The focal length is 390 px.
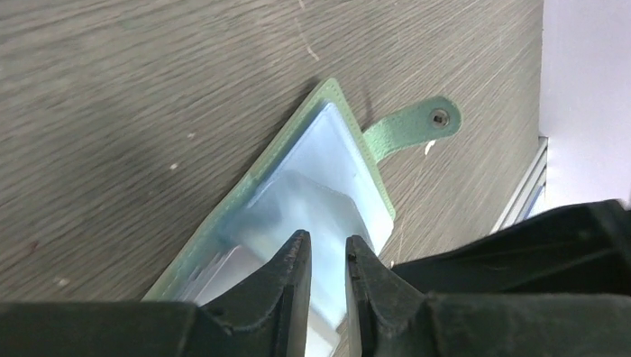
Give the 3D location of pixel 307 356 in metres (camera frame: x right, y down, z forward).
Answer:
(-0.003, 0.082, 0.177)

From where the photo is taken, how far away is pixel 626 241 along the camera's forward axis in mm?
113

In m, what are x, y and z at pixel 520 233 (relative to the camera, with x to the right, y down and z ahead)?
(0.076, 0.020, 0.140)

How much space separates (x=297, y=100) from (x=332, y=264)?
3.05 inches

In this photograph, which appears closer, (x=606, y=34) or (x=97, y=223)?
(x=97, y=223)

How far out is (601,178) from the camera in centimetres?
51.0

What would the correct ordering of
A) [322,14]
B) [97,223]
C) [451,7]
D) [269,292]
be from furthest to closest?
[451,7] → [322,14] → [97,223] → [269,292]

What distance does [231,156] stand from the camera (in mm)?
144

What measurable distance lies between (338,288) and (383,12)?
14.2cm

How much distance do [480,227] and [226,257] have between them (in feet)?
0.985

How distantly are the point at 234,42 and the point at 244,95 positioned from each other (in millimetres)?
18

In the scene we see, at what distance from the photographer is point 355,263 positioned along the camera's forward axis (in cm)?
10.5

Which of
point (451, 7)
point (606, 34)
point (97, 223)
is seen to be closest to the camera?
point (97, 223)

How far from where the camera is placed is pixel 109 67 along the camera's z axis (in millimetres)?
109

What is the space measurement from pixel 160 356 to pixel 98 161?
94 mm

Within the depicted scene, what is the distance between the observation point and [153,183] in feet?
0.404

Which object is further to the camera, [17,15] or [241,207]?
[241,207]

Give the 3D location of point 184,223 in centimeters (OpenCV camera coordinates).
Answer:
(-4.4, 1.5, 13.3)

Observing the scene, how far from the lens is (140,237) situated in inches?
4.81

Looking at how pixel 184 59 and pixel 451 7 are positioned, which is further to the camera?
pixel 451 7

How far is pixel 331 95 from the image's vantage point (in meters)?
0.169

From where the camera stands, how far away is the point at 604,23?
1.355 ft

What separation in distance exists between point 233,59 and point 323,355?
0.462 ft
